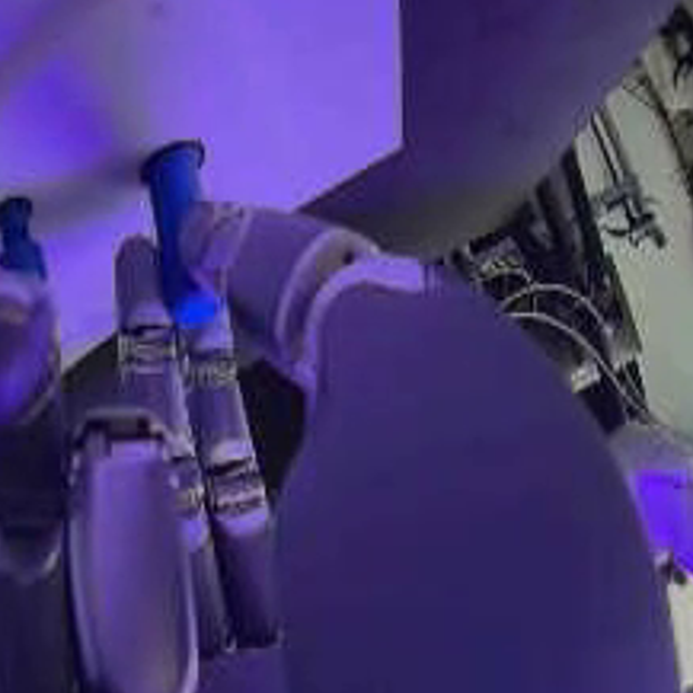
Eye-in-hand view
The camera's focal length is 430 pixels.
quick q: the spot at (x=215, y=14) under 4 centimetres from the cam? no
